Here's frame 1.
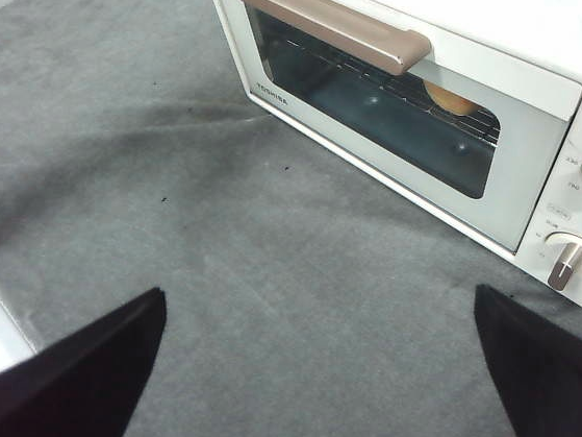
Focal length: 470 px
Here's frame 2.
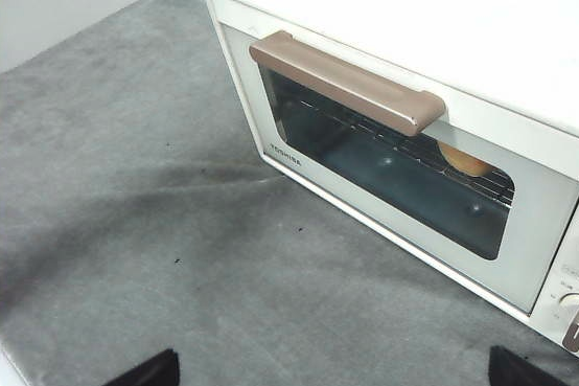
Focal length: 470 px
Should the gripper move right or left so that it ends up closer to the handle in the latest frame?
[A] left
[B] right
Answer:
[B] right
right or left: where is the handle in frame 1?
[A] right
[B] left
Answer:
[A] right
